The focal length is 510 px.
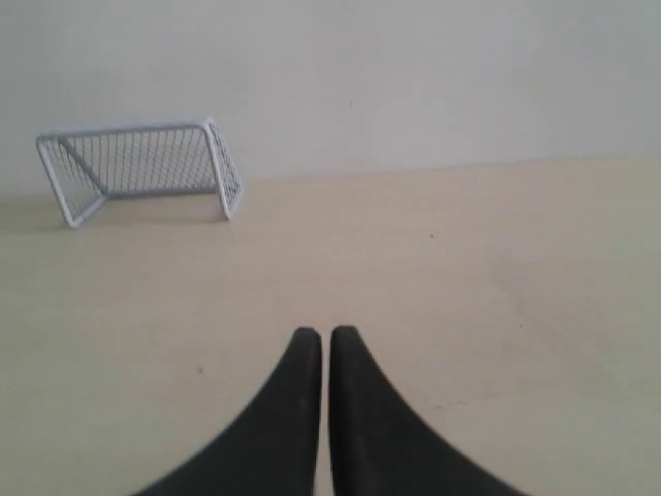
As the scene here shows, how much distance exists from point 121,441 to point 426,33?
1.713ft

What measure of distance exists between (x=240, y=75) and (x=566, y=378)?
0.49 metres

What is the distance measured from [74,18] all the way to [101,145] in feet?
0.49

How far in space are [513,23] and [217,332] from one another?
1.575 ft

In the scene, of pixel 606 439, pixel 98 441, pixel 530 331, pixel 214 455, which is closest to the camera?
pixel 214 455

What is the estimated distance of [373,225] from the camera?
1.891 ft

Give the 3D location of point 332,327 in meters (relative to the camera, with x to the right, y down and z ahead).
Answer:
(0.003, 0.084, 0.428)

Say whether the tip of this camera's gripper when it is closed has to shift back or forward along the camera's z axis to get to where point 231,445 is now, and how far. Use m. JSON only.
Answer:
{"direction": "back", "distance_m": 0.050}

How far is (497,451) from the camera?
31.4cm

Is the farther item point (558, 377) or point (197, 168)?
point (197, 168)

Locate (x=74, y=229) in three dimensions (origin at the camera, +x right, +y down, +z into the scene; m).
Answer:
(-0.315, 0.003, 0.636)

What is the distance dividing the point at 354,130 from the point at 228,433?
620mm

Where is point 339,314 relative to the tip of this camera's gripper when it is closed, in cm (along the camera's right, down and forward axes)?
(0.9, 4.4, 32.1)

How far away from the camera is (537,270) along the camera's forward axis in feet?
1.55

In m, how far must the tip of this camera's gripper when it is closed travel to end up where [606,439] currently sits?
0.28

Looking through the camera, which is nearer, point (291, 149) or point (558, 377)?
point (558, 377)

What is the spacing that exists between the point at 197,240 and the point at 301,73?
24.0cm

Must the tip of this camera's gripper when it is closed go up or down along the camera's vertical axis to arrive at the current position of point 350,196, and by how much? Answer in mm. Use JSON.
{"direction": "up", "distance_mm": 71}

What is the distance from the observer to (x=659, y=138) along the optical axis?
0.67 meters

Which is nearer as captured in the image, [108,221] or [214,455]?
[214,455]

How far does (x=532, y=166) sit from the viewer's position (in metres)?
0.68

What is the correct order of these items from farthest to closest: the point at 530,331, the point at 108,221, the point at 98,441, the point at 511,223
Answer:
1. the point at 108,221
2. the point at 511,223
3. the point at 530,331
4. the point at 98,441

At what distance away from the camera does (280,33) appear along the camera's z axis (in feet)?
1.99

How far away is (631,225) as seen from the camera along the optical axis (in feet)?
1.73

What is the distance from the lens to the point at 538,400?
0.34 m

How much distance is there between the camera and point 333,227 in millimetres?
580

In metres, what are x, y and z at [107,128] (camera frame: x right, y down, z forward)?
(-0.246, -0.110, 0.570)
